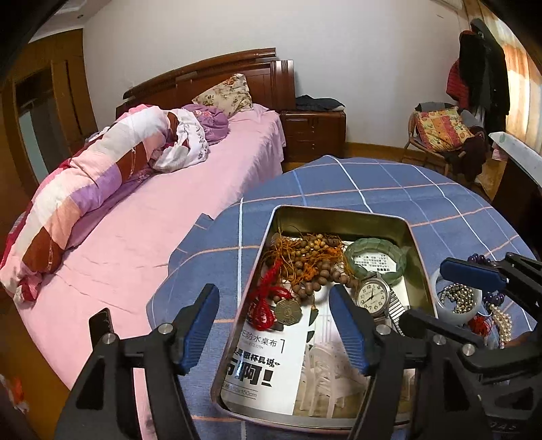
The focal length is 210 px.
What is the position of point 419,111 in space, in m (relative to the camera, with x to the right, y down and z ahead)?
(1.123, -0.941, 1.092)

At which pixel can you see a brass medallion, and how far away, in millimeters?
[288, 310], 170 millimeters

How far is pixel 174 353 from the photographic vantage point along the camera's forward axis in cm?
6.3

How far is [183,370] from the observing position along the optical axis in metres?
0.06

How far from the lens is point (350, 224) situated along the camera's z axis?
0.22m

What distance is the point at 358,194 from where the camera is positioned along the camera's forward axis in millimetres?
301

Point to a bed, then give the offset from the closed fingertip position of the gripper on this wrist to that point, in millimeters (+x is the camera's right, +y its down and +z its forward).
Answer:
[152,220], offset (-359, -75, 420)

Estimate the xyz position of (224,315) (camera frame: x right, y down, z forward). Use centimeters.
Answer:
(-4.4, 7.4, 17.4)

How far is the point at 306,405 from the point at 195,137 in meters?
1.03

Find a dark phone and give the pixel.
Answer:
[102,322]

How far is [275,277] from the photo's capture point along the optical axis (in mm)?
182

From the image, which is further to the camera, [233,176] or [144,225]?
[233,176]

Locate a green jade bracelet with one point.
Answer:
[376,246]

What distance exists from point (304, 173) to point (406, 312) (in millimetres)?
297

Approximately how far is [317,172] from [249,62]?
5.743 feet

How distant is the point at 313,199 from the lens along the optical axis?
296 mm

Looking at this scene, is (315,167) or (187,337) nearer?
(187,337)

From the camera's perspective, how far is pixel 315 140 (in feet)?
5.18

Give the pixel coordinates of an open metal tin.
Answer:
(402, 230)

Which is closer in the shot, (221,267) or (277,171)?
(221,267)

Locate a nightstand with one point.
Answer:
(312,132)

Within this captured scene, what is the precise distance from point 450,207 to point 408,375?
0.983ft

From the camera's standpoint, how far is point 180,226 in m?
0.52
